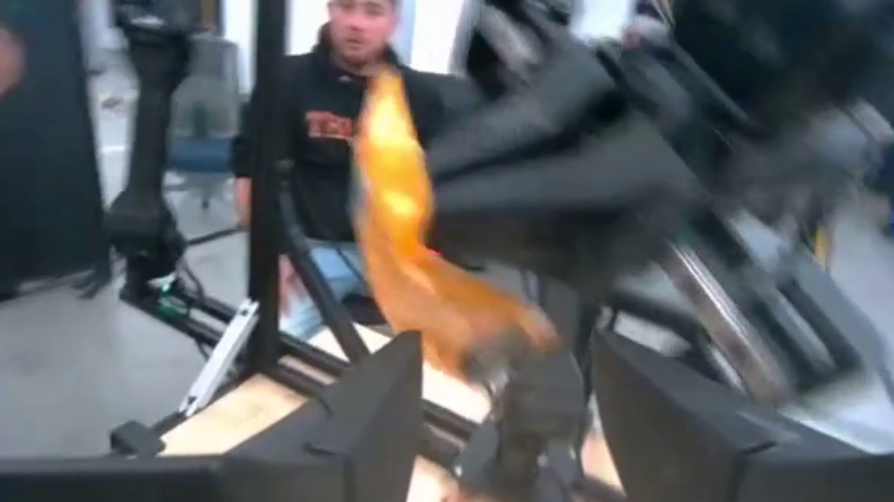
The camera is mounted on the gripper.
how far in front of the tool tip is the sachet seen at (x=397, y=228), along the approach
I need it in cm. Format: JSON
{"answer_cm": 0.9}
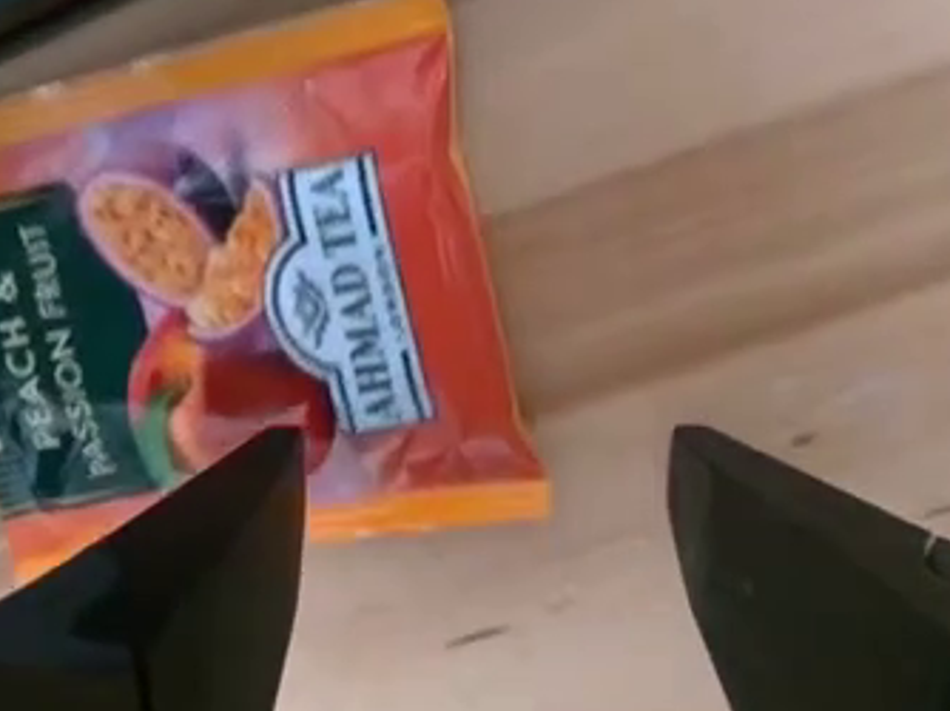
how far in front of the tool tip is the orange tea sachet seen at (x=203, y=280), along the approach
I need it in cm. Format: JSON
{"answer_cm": 1.4}
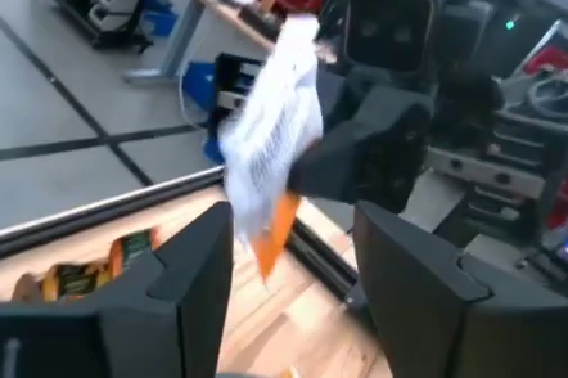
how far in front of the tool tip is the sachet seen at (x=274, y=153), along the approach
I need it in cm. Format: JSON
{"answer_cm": 2.5}
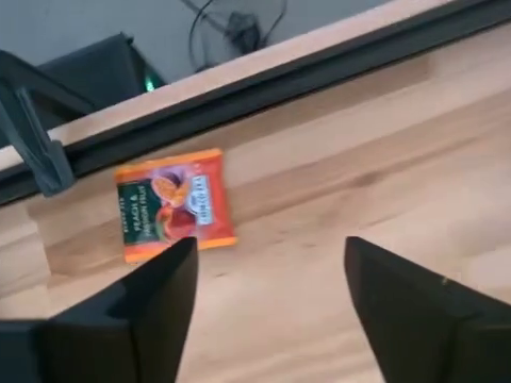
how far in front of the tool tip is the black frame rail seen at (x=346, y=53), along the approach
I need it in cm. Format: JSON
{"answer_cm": 13.4}
